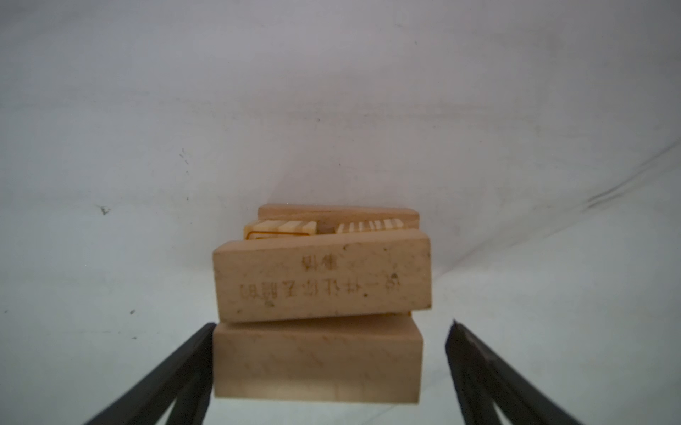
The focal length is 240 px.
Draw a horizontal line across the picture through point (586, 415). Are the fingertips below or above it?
Above
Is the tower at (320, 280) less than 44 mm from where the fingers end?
Yes
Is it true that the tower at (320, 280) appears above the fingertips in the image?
Yes
